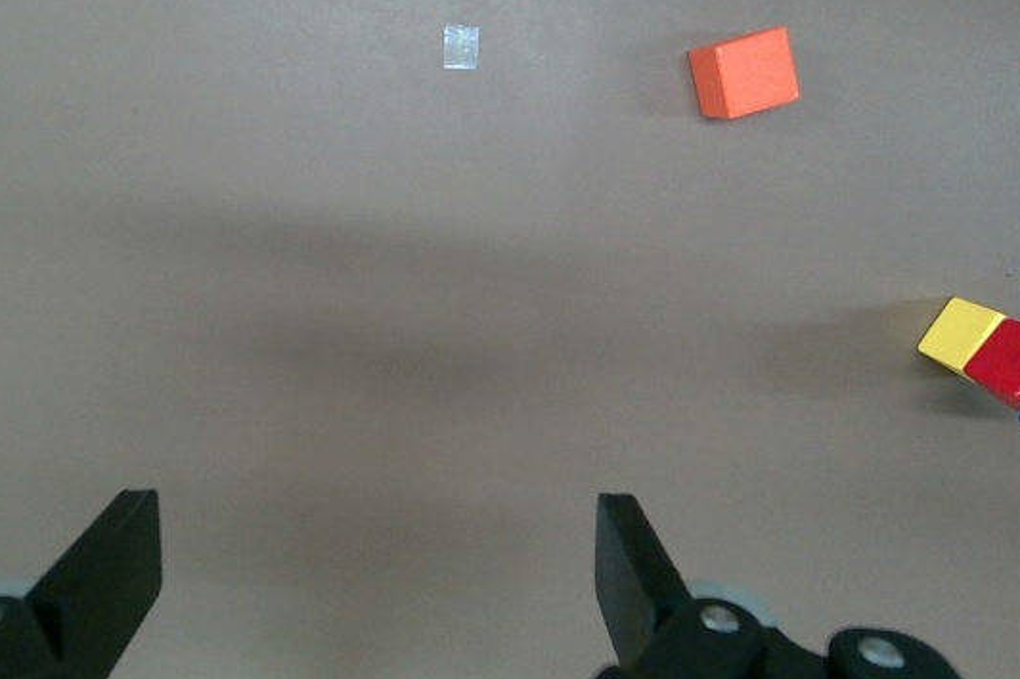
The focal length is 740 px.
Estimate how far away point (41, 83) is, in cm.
52.3
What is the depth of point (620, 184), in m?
0.547
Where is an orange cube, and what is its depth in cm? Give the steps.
Position in the image: (745, 75)
Endpoints: (736, 38), (753, 112)
Apparent size = √((753 - 736)² + (112 - 38)²) = 76 px
Real size ≈ 5.1 cm
Depth = focal length · real size / apparent size = 740 · 5.1 / 76 = 49.7 cm
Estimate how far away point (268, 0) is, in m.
0.517
